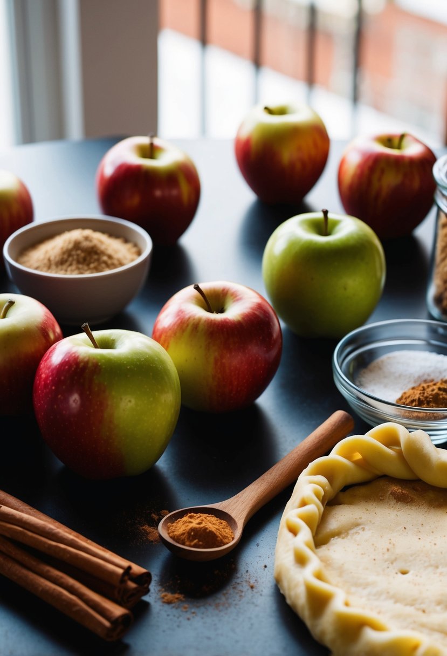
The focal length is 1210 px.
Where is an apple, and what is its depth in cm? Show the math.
Location: (106, 401)
Endpoints: (85, 324), (121, 475)
Apparent size = sqrt((121 - 85)^2 + (475 - 324)^2) = 155 px
True size ≈ 8.3 cm
Distance = focal length * true size / apparent size = 1210 * 8.3 / 155 = 64.8 cm
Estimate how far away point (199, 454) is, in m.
0.69
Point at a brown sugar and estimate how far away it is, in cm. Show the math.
Location: (78, 253)
Endpoints: (17, 258), (139, 249)
Apparent size = sqrt((139 - 17)^2 + (258 - 249)^2) = 122 px
True size ≈ 8.1 cm
Distance = focal length * true size / apparent size = 1210 * 8.1 / 122 = 80.3 cm
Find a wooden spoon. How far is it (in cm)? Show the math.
Location: (259, 489)
Endpoints: (174, 553), (352, 419)
Apparent size = sqrt((352 - 174)^2 + (553 - 419)^2) = 223 px
True size ≈ 12.0 cm
Distance = focal length * true size / apparent size = 1210 * 12.0 / 223 = 65.1 cm
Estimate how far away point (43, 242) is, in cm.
83.7
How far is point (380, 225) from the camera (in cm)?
94.0
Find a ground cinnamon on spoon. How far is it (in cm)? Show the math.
Location: (200, 531)
Endpoints: (167, 528), (233, 534)
Apparent size = sqrt((233 - 167)^2 + (534 - 528)^2) = 66 px
True size ≈ 3.4 cm
Distance = focal length * true size / apparent size = 1210 * 3.4 / 66 = 62.3 cm
